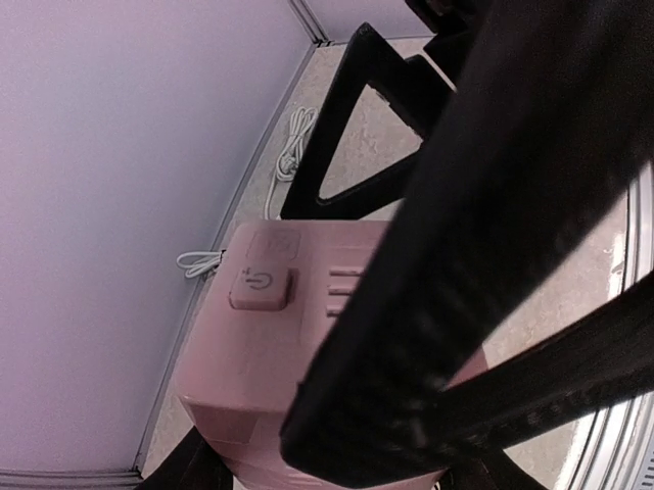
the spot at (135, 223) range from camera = 0.58 metres
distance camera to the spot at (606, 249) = 0.40 metres
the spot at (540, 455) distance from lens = 0.34 metres
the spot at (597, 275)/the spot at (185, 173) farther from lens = The spot at (185, 173)
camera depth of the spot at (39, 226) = 0.43 metres
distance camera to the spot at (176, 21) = 0.55 metres
